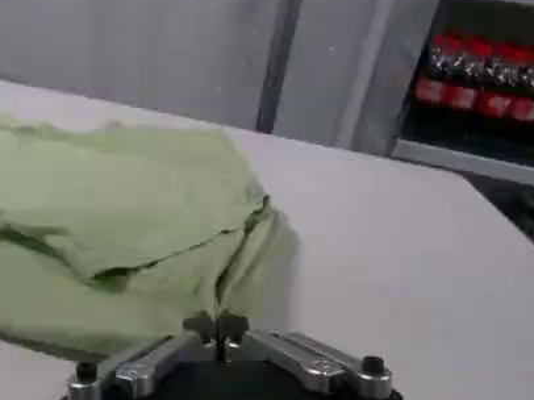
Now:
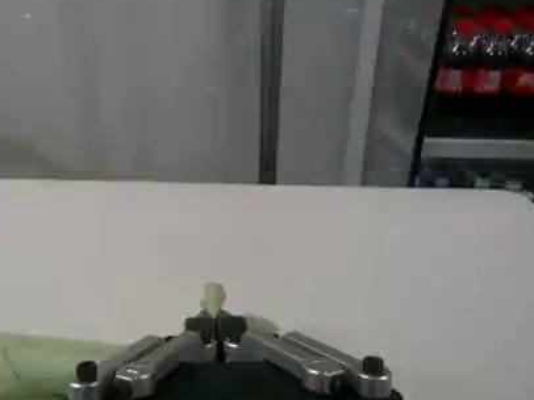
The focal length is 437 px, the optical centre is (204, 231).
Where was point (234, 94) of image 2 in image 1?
[241, 79]
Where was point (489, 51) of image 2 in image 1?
[468, 71]
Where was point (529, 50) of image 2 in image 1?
[501, 77]
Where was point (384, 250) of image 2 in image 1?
[335, 184]
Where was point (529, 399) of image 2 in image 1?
[410, 272]
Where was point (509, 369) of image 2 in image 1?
[403, 257]
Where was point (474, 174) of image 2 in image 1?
hidden
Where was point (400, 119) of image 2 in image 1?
[383, 117]
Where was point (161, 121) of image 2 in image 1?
[167, 92]
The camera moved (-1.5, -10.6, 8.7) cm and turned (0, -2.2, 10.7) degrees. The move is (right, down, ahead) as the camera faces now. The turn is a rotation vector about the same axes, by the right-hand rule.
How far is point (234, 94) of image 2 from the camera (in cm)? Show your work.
Same point in image 1: (241, 79)
Lens distortion: small
Without the rotation = (241, 79) rotated by (0, 2.2, -10.7) degrees = (229, 73)
Parallax in y = 73 - 94 = -21 px
Pixels from centre = 73 - 231 = -158 px
Depth = (focal length * move down - pixels from centre * move ahead) / parallax = (437 * (-10.6) - (-158) * 8.7) / (-21) = (-4632.2 - (-1374.6)) / (-21) = -3257.6 / (-21) = 155.1 cm
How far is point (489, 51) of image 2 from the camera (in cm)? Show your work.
Same point in image 1: (468, 71)
Lens distortion: small
Without the rotation = (468, 71) rotated by (0, 2.2, -10.7) degrees = (456, 18)
Parallax in x = 456 - 489 = -33 px
Pixels from centre = 456 - 204 = 252 px
Depth = (focal length * move right - pixels from centre * move ahead) / parallax = (437 * (-1.5) - 252 * 8.7) / (-33) = (-655.5 - 2192.4) / (-33) = -2847.9 / (-33) = 86.3 cm
